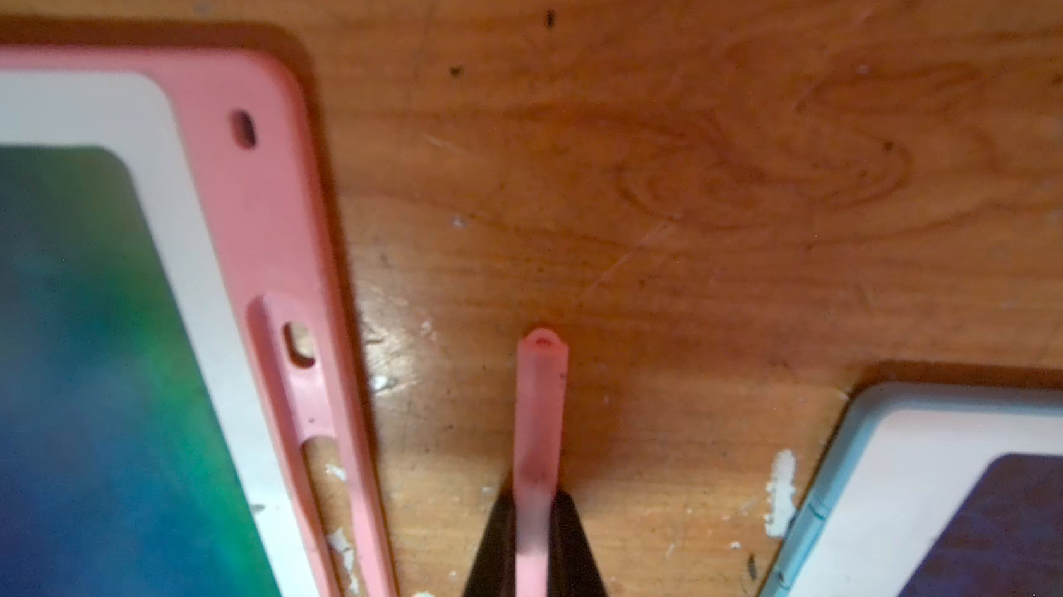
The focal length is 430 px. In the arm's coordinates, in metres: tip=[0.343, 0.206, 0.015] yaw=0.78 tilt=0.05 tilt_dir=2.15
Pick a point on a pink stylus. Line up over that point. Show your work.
Pink stylus: at (540, 351)
Going straight down, the gripper lands at: (540, 522)
Gap right in the picture: about 0.000 m
Gap up in the picture: about 0.044 m
Picture right, in the arm's axes = (cos(yaw), sin(yaw)) = (cos(0.78), sin(0.78)) = (0.711, 0.703)
Picture up, in the arm's axes = (-sin(yaw), cos(yaw)) = (-0.703, 0.711)
Move = gap right * picture right + gap up * picture up = 0.000 * (0.711, 0.703) + 0.044 * (-0.703, 0.711) = (-0.031, 0.031) m
Goal = tip + move = (0.343, 0.206) + (-0.031, 0.031) = (0.312, 0.237) m
Distance to move = sqrt((-0.031)^2 + 0.031^2) = 0.044 m
Lined up already (within 0.02 m)? 0.044 >= 0.02, so no
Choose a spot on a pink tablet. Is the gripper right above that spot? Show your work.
Pink tablet: at (149, 356)
Going straight down, the gripper lands at: (540, 522)
Gap right in the picture: about -0.069 m
Gap up in the picture: about 0.043 m
Picture right, in the arm's axes = (cos(yaw), sin(yaw)) = (cos(0.78), sin(0.78)) = (0.711, 0.703)
Picture up, in the arm's axes = (-sin(yaw), cos(yaw)) = (-0.703, 0.711)
Move = gap right * picture right + gap up * picture up = -0.069 * (0.711, 0.703) + 0.043 * (-0.703, 0.711) = (-0.079, -0.018) m
Goal = tip + move = (0.343, 0.206) + (-0.079, -0.018) = (0.264, 0.188) m
Distance to move = sqrt((-0.079)^2 + (-0.018)^2) = 0.081 m
Lined up (within 0.02 m)? 0.081 >= 0.02, so no
